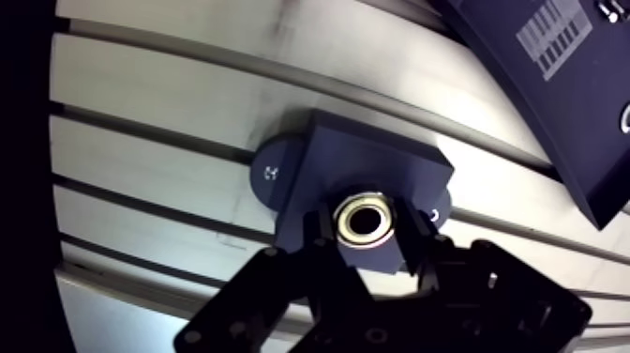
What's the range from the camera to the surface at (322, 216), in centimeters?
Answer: 16.0 centimeters
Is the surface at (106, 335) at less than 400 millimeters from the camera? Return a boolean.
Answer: True
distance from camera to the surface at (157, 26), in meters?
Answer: 0.155 meters
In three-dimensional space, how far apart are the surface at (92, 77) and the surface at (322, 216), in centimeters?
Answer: 14.2 centimeters
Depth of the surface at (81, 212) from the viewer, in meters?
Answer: 0.209 meters
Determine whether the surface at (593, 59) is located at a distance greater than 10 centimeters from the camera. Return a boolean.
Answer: True
